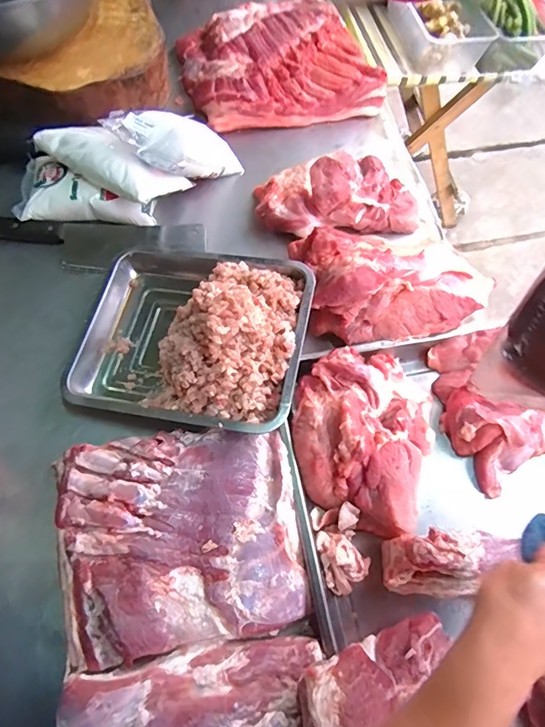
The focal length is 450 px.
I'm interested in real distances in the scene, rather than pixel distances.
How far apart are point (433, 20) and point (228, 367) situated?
0.878 meters

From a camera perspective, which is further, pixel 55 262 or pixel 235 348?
pixel 55 262

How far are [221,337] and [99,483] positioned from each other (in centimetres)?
22.6

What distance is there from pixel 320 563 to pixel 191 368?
10.93 inches

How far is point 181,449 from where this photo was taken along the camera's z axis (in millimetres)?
556

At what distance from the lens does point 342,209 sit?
0.713 meters

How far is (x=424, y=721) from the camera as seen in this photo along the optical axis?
30.6cm

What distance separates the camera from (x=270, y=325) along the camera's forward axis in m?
0.575

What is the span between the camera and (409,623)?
47.9 cm

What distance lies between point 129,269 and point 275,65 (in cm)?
50.0

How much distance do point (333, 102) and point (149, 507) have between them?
772mm

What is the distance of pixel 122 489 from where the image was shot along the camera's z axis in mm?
528

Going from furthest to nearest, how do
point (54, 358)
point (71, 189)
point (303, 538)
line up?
point (71, 189)
point (54, 358)
point (303, 538)

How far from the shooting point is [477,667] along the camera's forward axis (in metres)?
0.318

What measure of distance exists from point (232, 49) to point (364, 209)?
1.439 ft

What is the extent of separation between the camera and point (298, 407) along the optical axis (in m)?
0.588

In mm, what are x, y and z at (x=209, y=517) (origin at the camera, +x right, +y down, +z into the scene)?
(-74, 179, 521)

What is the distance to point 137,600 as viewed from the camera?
1.562ft

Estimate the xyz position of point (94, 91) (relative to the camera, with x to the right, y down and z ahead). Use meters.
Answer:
(-0.297, -0.454, 0.751)

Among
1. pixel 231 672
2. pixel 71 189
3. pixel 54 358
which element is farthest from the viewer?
pixel 71 189

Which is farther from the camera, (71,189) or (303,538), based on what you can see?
(71,189)

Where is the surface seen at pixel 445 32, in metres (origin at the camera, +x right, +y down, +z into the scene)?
(0.353, -0.675, 0.916)

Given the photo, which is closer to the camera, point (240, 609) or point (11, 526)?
point (240, 609)
